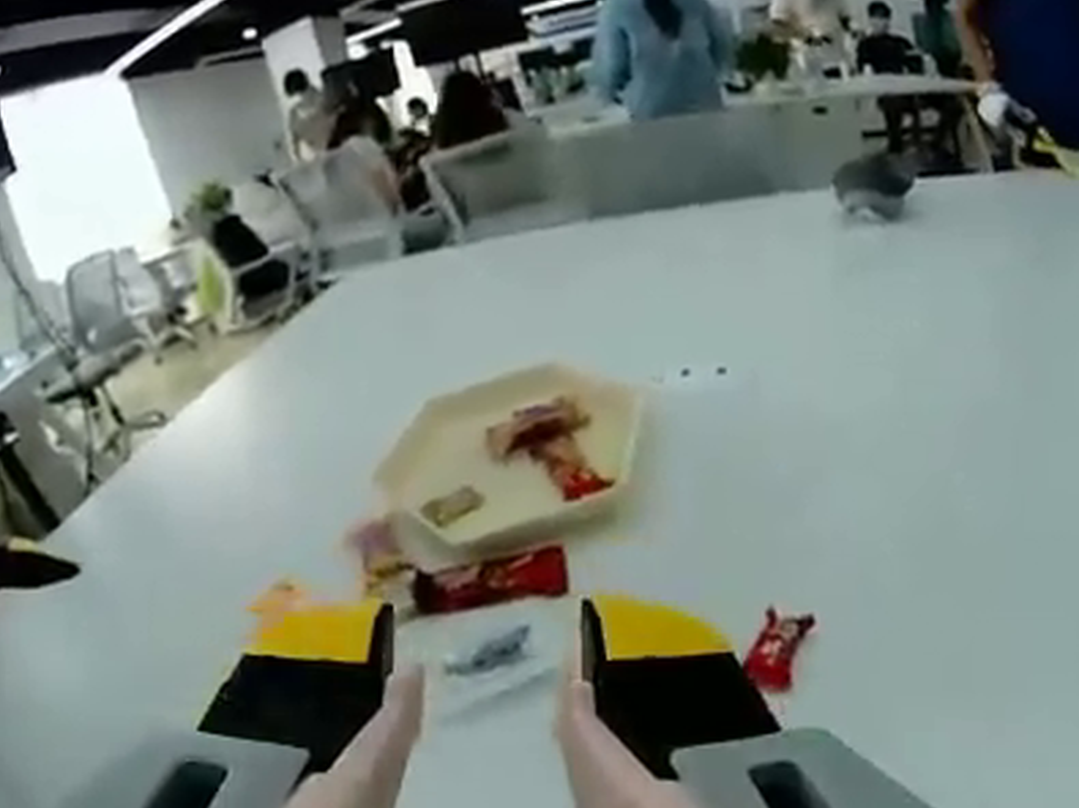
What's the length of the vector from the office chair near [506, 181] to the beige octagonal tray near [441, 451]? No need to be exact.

approximately 155 centimeters

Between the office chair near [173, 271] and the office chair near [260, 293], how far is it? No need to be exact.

approximately 234 centimeters

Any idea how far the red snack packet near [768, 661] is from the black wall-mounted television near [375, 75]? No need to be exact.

approximately 401 centimeters

